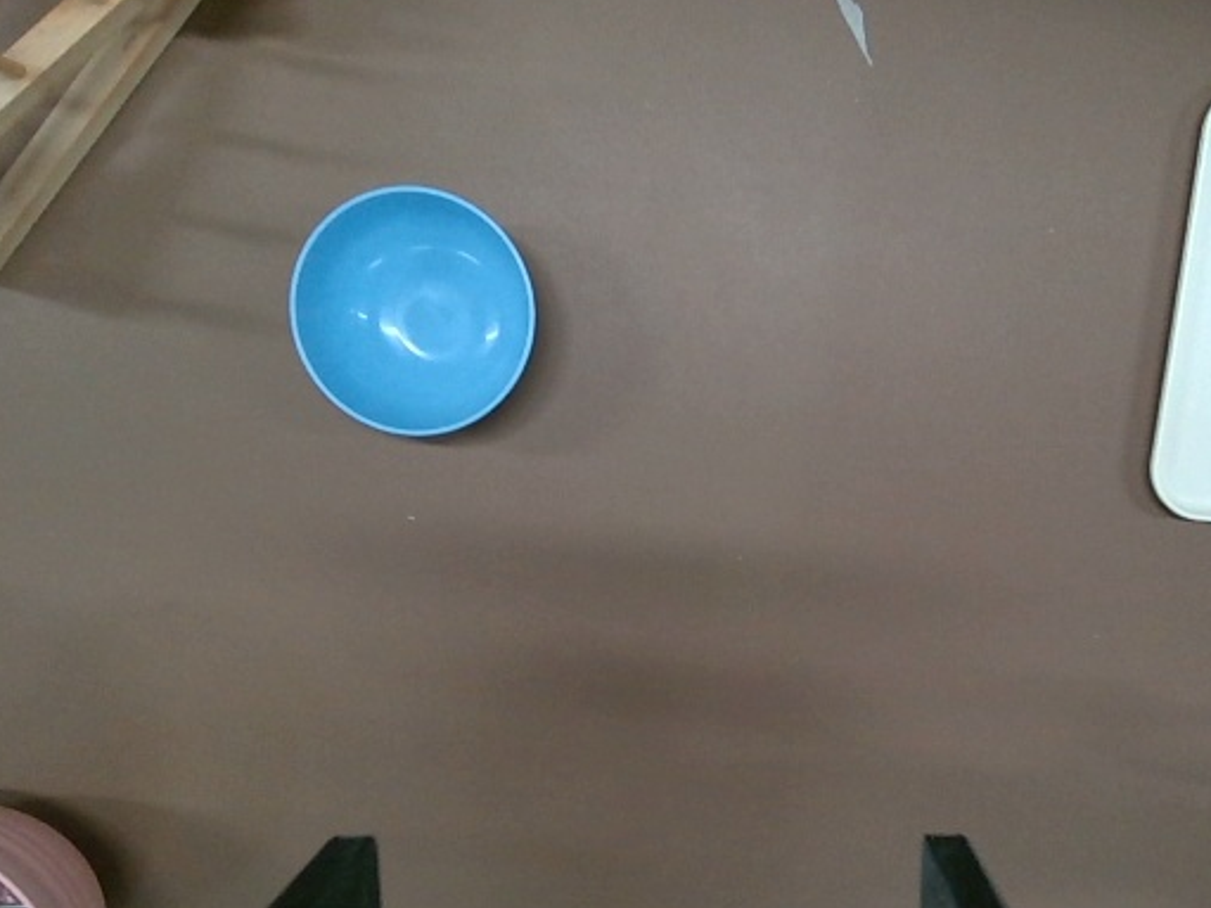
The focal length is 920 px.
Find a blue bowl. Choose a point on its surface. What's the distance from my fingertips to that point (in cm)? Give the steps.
Where the fingertips would meet: pixel (654, 856), depth ~ 16.4 cm
Blue bowl: pixel (411, 302), depth ~ 53.8 cm
Ahead = object depth - fingertip depth = 53.8 - 16.4 = 37.4 cm
Right of the fingertips ~ -16.6 cm
Down from the fingertips ~ -18.4 cm
Straight-line distance = sqrt(ahead**2 + right**2 + down**2) = sqrt(37.4**2 + (-16.6)**2 + (-18.4)**2) = 44.9 cm
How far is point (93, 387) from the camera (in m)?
0.557
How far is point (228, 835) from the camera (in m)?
0.603
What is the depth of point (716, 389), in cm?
56.2
